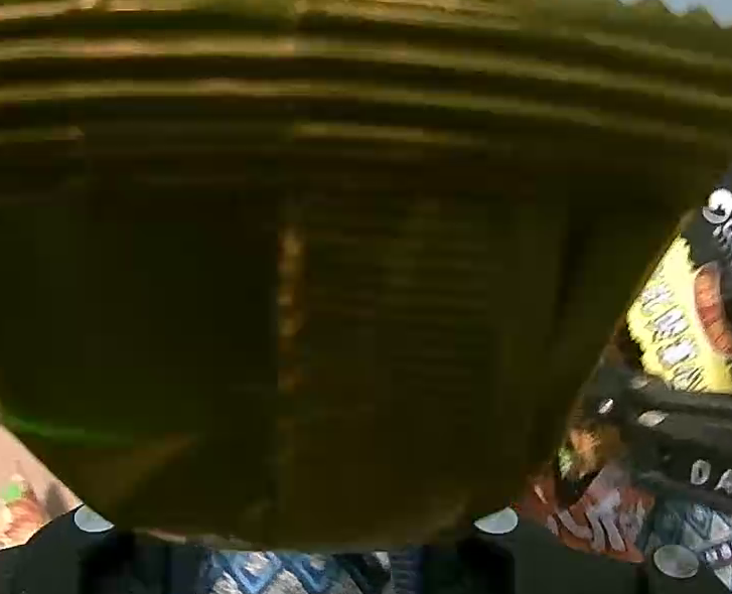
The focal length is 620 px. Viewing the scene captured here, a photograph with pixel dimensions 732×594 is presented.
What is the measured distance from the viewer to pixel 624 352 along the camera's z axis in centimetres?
19.5

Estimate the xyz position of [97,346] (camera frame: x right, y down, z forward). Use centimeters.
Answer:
(-2.3, 0.5, 5.0)

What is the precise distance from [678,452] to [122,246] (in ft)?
0.486

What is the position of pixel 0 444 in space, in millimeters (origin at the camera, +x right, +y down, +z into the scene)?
(-249, 109, 366)

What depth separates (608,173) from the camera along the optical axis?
4.3 centimetres

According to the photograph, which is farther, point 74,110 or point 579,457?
point 579,457

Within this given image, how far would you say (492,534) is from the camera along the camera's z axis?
0.080m

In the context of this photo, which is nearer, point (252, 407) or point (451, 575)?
point (252, 407)

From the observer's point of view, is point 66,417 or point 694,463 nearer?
point 66,417

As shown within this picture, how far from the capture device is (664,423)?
0.509ft

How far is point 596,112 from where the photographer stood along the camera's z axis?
0.129ft

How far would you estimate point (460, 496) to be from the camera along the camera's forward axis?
0.222 feet

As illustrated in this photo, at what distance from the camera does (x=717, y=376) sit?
17.8 cm

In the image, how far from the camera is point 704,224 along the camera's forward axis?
0.184 m

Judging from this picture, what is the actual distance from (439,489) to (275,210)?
3.9 centimetres

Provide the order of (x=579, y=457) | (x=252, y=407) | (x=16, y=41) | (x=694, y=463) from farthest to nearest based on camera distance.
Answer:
(x=579, y=457), (x=694, y=463), (x=252, y=407), (x=16, y=41)

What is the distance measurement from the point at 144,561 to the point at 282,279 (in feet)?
0.174

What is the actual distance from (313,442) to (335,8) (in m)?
0.039

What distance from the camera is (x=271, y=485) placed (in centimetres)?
6.3

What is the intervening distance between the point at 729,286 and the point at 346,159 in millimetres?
182

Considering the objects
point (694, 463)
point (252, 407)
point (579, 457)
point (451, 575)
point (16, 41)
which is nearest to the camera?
point (16, 41)

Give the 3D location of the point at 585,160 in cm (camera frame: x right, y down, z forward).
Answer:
(1.6, -0.9, 4.2)

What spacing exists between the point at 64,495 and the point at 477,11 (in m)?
0.404
